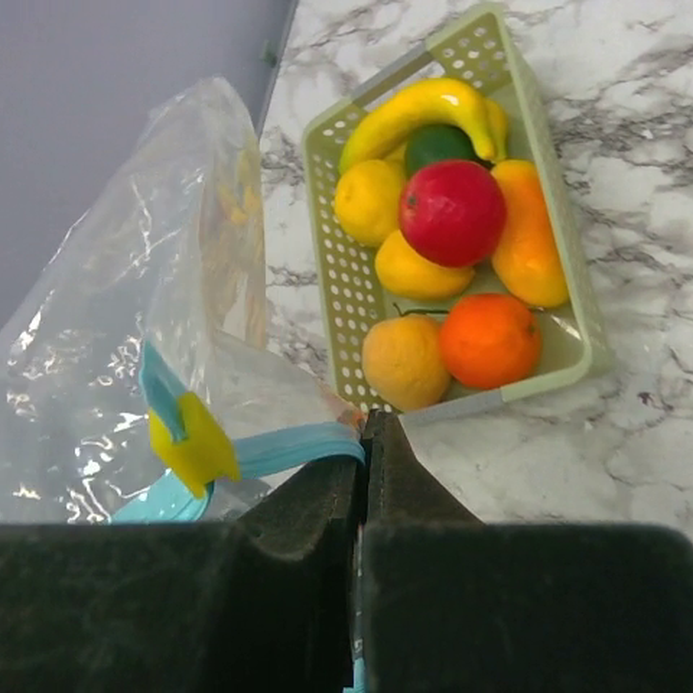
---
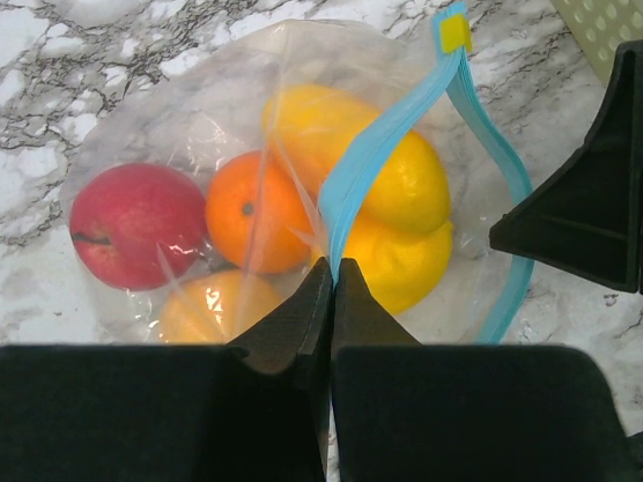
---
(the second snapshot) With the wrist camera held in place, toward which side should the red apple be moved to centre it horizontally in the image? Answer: right
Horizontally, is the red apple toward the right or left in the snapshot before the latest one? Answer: right
